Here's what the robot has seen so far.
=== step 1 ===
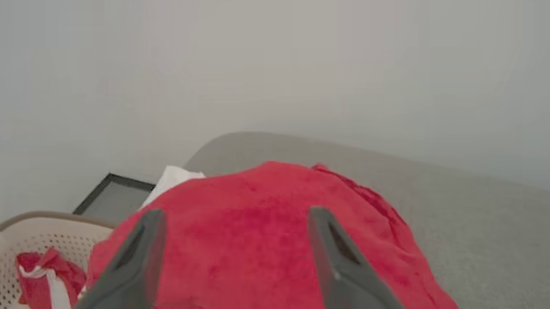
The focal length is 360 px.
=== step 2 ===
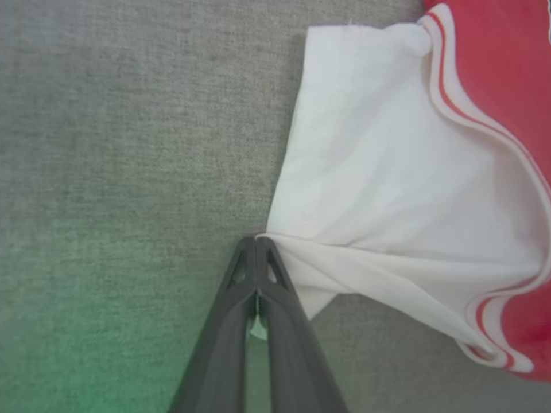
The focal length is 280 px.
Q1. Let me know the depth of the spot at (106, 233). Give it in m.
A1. Maybe 0.095 m.

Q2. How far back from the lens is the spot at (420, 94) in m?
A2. It's about 0.129 m away.

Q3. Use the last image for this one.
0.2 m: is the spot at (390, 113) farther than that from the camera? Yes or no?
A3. No.

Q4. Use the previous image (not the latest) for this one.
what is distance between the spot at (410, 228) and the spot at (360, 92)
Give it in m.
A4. Best guess: 0.270 m.

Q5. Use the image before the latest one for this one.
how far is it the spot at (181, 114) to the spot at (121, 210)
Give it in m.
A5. Straight line: 0.322 m.

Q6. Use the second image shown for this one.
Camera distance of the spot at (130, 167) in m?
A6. 0.098 m, roughly.

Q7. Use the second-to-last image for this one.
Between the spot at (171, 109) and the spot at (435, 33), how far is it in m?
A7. I get 0.494 m.

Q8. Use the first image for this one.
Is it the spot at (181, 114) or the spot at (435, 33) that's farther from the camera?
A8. Probably the spot at (181, 114).

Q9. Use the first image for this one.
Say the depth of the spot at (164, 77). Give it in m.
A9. Approximately 0.683 m.

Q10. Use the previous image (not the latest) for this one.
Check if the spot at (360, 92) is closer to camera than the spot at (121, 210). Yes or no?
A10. Yes.

